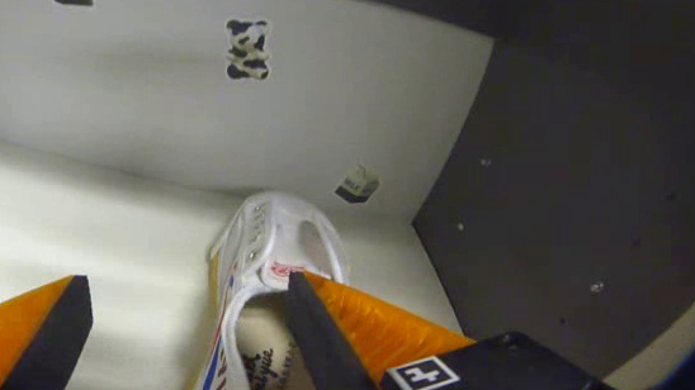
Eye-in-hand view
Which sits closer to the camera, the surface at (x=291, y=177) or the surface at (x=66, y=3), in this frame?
The surface at (x=66, y=3).
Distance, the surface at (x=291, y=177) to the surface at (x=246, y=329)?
20.3 centimeters.
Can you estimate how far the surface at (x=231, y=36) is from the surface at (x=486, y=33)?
21.4 centimeters.
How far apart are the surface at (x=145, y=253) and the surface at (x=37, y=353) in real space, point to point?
18.8 centimeters.
